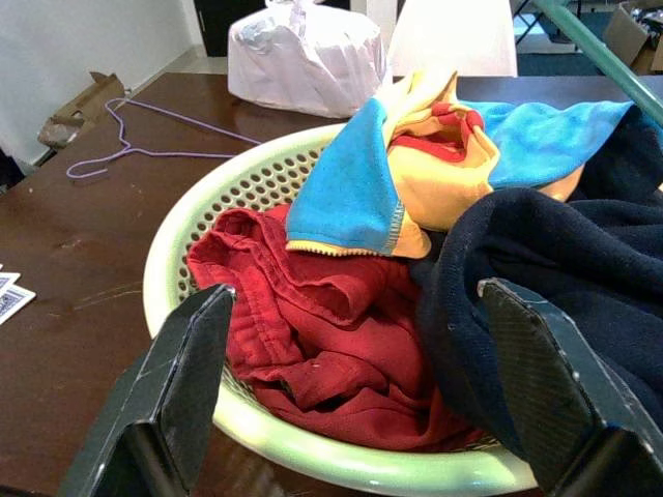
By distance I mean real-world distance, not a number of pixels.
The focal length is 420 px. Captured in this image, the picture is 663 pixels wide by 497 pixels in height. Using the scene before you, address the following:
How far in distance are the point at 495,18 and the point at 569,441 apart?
1.237m

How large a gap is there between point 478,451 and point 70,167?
1.879 ft

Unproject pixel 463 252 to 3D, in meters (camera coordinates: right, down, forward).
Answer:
(0.053, 0.002, 0.166)

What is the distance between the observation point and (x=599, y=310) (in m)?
0.160

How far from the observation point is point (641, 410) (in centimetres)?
6.4

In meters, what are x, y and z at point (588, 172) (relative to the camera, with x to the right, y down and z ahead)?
(0.164, -0.048, 0.265)

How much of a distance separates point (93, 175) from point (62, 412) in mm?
330

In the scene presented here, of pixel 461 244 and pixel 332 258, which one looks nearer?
pixel 461 244

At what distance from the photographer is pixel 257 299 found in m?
0.265

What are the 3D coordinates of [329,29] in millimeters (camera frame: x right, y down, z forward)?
(1, -289, 559)

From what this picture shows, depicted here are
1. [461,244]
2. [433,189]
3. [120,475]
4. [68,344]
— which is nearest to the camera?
[120,475]

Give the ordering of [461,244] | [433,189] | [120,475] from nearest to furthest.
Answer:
[120,475] < [461,244] < [433,189]

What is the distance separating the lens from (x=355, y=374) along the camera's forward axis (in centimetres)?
22.8

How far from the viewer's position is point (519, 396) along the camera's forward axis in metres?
0.088

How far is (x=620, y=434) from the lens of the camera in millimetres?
62

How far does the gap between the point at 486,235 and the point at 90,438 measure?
158 millimetres

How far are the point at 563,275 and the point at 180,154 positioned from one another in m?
0.482

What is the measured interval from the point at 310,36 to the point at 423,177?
1.342 feet

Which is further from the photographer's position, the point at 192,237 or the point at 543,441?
the point at 192,237

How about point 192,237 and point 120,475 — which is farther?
point 192,237

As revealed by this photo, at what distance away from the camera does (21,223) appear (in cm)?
45.7

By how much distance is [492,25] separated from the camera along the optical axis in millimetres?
1073

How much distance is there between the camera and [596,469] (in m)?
0.066
